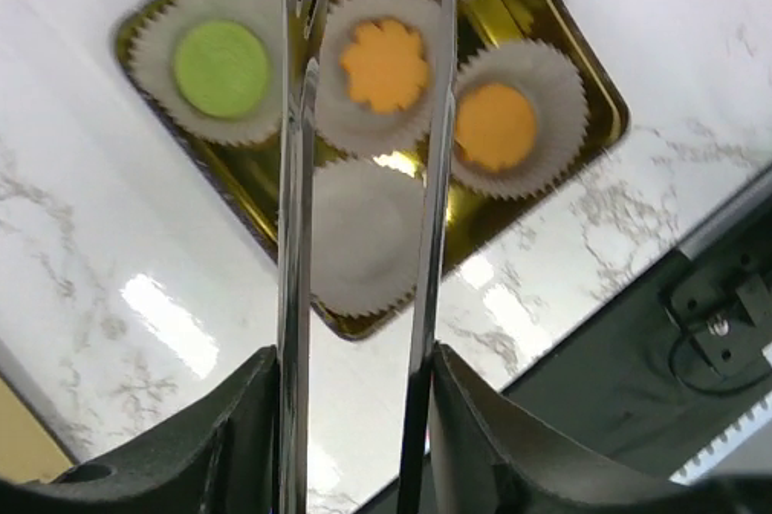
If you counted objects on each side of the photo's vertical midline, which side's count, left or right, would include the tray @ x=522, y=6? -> right
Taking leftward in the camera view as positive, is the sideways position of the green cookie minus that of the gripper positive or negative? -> positive
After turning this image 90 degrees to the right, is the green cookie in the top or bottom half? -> top
